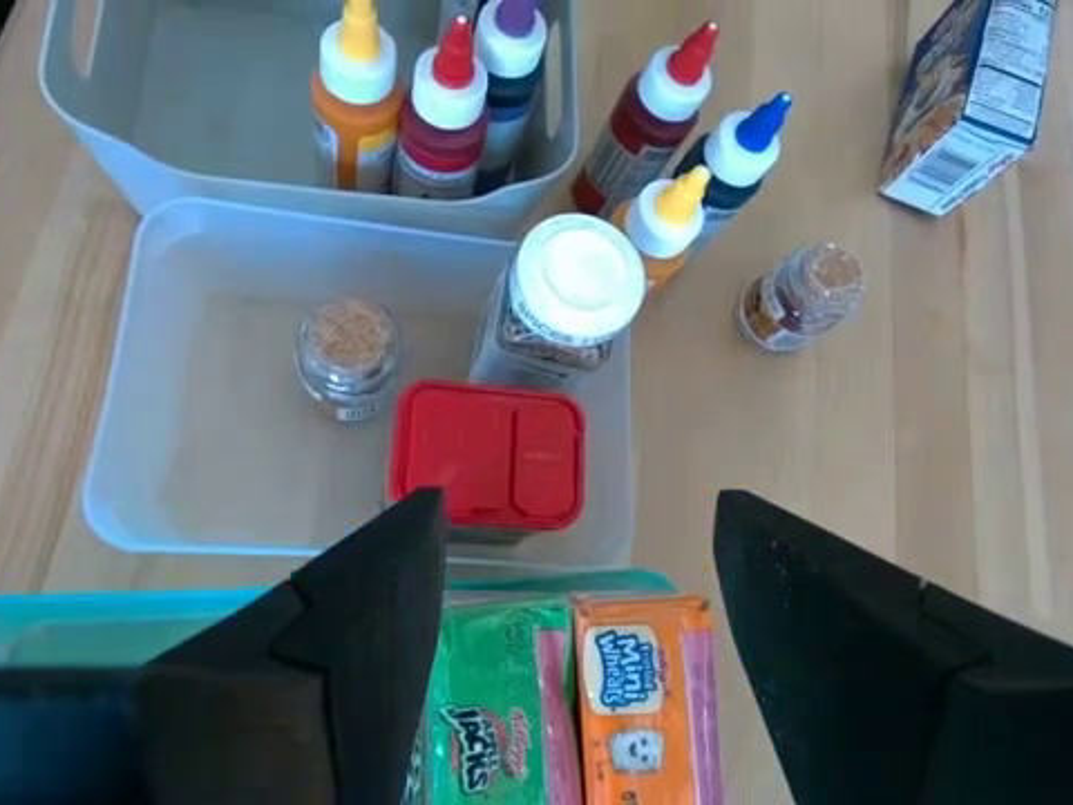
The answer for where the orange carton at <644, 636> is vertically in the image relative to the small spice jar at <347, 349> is down.
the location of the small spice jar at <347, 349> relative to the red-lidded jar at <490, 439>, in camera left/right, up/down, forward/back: 0.053 m to the left, 0.032 m up and 0.021 m forward
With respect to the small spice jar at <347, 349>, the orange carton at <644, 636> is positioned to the right in the frame.
